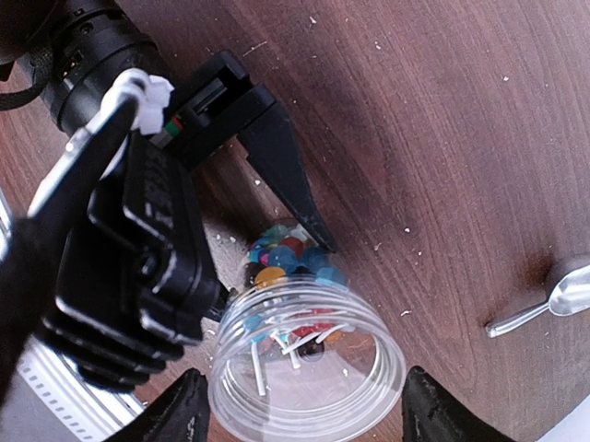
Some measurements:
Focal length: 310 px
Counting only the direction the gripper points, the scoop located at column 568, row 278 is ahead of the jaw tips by 114 mm.
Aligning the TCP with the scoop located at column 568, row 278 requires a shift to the right.
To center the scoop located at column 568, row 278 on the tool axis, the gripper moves 252 mm right and 51 mm down.
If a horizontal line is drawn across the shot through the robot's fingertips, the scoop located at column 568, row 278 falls above it.
